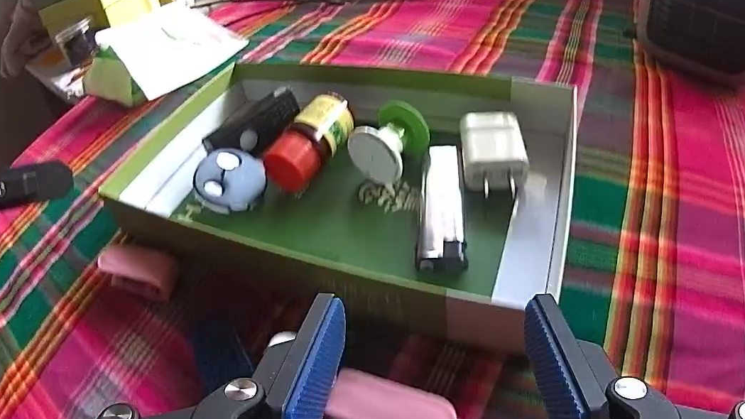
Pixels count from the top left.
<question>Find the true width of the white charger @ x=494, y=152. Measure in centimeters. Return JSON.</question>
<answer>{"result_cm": 3.3}</answer>
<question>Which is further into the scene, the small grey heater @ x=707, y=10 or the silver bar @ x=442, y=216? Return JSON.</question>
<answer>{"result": "small grey heater"}</answer>
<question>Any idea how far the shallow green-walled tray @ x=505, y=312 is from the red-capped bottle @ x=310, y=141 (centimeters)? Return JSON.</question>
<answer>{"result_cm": 14.0}</answer>
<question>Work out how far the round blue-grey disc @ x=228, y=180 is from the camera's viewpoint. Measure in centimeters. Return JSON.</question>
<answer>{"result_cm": 21.9}</answer>
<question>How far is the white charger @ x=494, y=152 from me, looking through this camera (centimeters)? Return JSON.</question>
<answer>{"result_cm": 21.7}</answer>
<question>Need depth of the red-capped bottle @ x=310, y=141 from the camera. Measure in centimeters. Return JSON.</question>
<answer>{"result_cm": 22.6}</answer>
